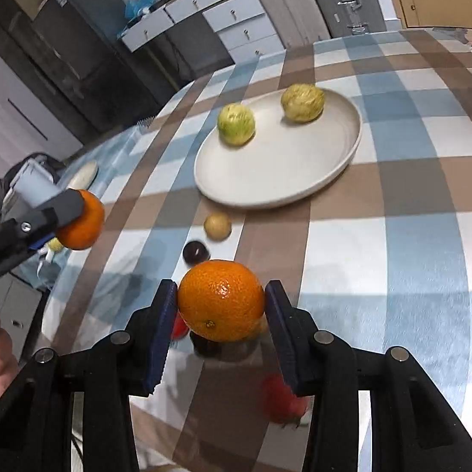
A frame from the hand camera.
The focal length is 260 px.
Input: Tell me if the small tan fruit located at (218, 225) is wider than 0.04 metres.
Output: No
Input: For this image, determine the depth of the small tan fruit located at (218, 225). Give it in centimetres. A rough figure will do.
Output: 25 centimetres
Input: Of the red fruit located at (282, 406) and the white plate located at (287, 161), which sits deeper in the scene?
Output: The white plate
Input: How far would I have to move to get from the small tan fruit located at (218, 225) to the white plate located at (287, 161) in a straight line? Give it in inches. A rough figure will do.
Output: 4 inches
